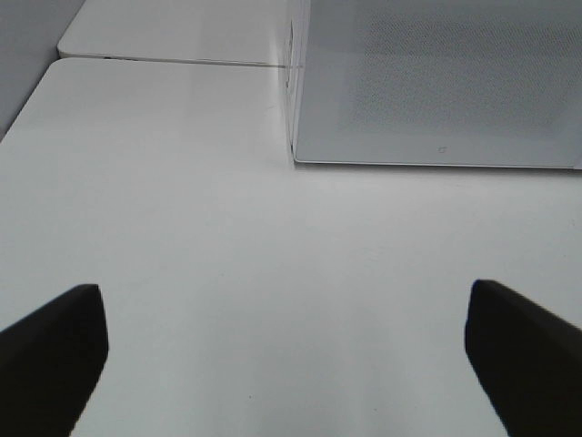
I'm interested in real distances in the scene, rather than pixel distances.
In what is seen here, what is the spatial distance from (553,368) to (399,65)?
399 mm

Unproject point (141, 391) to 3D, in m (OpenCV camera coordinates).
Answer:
(-0.118, 0.154, 0.362)

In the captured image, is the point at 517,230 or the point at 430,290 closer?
the point at 430,290

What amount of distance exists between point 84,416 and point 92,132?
34.3 centimetres

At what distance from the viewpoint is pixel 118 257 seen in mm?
445

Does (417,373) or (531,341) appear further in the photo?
(417,373)

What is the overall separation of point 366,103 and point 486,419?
1.016 feet

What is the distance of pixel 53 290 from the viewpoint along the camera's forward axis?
417mm

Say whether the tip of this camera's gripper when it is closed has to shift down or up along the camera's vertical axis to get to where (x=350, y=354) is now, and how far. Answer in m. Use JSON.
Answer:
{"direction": "down", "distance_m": 0.104}

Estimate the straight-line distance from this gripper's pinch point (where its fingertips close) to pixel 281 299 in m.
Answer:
0.31

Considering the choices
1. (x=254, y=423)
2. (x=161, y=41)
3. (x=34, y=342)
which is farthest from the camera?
(x=161, y=41)

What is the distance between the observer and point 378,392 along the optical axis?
14.71 inches

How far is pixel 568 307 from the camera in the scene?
44.0 centimetres

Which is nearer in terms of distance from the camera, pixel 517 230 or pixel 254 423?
pixel 254 423

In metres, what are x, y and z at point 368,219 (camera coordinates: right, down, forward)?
(0.088, 0.023, 0.498)

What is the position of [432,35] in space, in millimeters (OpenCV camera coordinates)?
(135, -153, 425)

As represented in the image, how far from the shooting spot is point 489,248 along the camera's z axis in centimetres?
48.3

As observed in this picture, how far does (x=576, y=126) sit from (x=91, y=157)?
56.0 centimetres

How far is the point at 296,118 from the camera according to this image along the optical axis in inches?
19.15

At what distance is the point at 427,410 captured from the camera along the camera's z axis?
1.204 ft

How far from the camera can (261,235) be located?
475 mm

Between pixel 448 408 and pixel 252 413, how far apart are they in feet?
0.52

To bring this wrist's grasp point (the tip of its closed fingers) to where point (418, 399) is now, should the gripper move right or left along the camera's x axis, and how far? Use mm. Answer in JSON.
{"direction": "right", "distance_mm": 107}

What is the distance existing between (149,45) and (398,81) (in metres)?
0.43

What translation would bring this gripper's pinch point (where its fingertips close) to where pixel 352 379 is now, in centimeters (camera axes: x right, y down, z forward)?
(5.3, 12.0, 25.9)

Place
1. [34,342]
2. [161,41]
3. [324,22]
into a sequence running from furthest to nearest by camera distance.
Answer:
[161,41], [324,22], [34,342]

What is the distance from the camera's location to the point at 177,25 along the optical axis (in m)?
0.76
